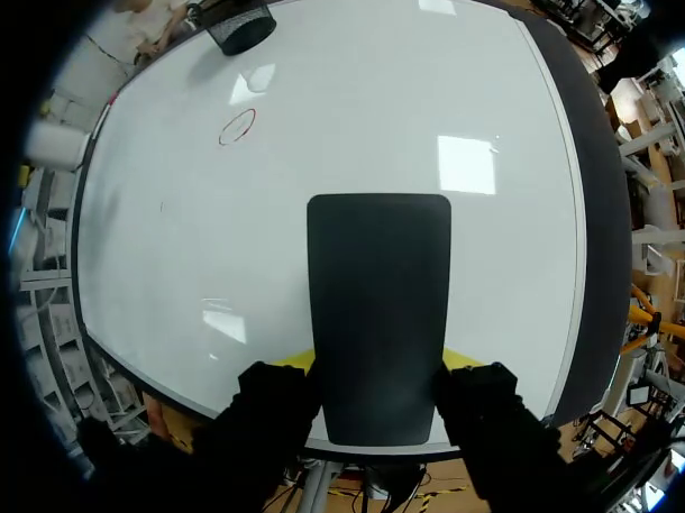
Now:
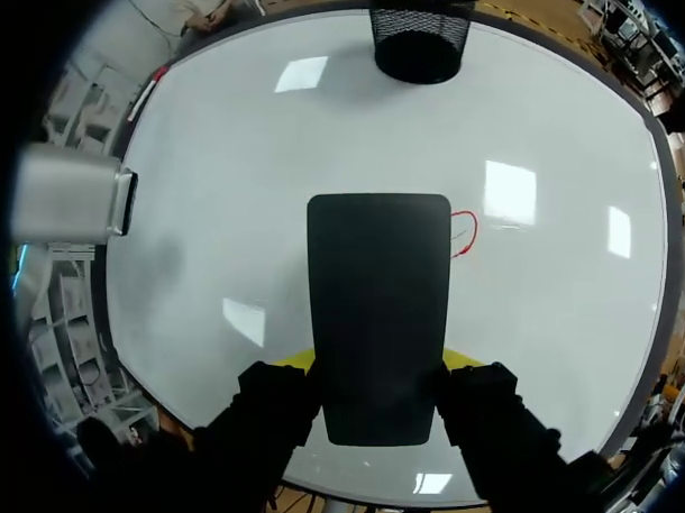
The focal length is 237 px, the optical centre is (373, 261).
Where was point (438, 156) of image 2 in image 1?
[238, 87]
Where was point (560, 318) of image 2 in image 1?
[351, 159]
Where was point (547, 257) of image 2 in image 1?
[320, 113]
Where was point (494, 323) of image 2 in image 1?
[270, 176]
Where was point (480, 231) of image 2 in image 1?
[257, 116]
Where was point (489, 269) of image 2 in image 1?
[262, 137]
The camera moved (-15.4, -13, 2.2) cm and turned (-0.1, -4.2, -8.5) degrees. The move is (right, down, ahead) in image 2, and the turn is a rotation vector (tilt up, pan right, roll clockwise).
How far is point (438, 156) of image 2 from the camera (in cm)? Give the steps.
In image 1: (238, 87)
Lens distortion: too large to triangulate
Depth by eye ≈ 16.2 cm
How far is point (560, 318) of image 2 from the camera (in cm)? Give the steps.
In image 1: (351, 159)
Lens distortion: too large to triangulate
Depth by eye ≈ 15.2 cm
